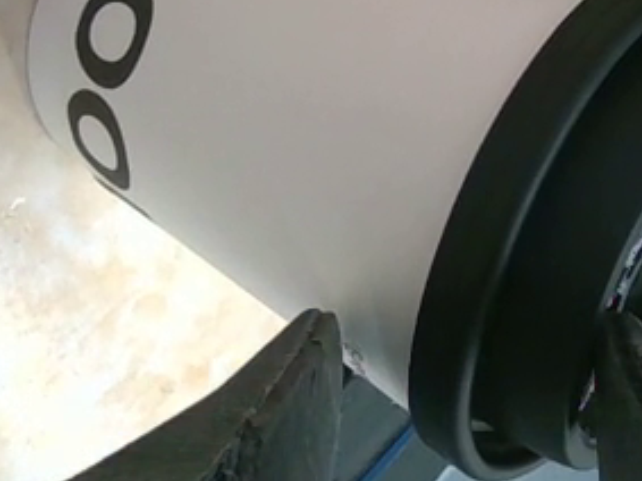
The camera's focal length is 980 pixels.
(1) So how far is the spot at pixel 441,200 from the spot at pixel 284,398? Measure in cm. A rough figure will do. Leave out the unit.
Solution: 4
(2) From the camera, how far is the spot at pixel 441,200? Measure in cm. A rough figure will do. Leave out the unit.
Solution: 13
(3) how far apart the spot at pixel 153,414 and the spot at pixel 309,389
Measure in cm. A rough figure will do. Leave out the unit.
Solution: 16
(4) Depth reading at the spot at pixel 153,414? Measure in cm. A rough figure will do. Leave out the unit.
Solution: 28
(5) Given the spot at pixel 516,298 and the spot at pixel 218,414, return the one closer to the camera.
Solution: spot at pixel 218,414
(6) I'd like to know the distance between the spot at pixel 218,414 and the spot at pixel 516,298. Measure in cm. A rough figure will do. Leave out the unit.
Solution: 4
